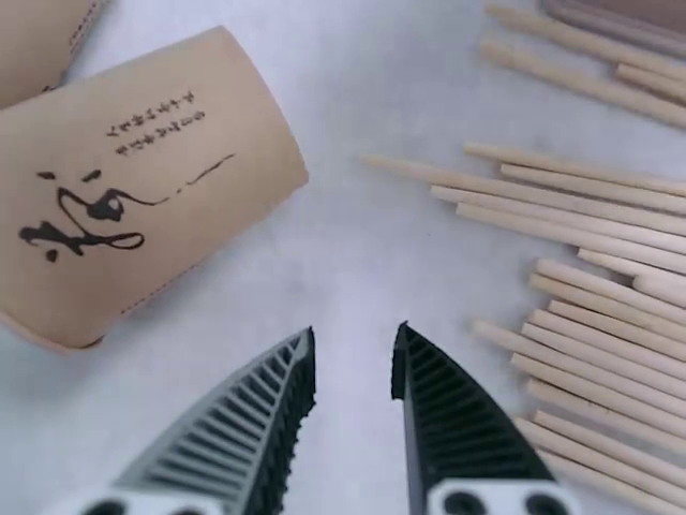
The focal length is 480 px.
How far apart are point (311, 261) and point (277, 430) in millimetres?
83

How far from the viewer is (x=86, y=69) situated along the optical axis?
195 mm

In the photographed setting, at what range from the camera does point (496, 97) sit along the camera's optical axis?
0.17 metres

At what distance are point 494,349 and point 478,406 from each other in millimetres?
63

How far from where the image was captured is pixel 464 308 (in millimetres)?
161

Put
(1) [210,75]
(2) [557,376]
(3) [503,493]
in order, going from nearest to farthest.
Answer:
(3) [503,493] < (1) [210,75] < (2) [557,376]

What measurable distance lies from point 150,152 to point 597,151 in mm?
139

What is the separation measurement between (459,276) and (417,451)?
8.4 centimetres

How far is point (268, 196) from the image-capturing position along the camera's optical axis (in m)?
0.14

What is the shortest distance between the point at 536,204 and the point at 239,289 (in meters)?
0.11

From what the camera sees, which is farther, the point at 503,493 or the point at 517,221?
the point at 517,221

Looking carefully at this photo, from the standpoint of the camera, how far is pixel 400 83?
0.572 ft

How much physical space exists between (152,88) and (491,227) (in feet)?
0.36

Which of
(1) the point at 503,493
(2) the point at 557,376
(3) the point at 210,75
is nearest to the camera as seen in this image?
(1) the point at 503,493

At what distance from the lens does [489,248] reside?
6.40 inches

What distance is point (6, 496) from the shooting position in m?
0.18

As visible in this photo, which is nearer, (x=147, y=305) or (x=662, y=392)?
(x=662, y=392)

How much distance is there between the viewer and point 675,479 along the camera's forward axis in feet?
0.47

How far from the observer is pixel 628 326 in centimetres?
15.1

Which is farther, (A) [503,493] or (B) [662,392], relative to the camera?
(B) [662,392]

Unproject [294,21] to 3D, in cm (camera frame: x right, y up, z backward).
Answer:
(-1.8, 9.0, -18.4)

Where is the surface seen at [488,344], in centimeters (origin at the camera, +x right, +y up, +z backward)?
(4.8, -2.8, -15.9)

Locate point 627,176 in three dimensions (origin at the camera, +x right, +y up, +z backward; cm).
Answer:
(9.2, 2.7, -15.7)
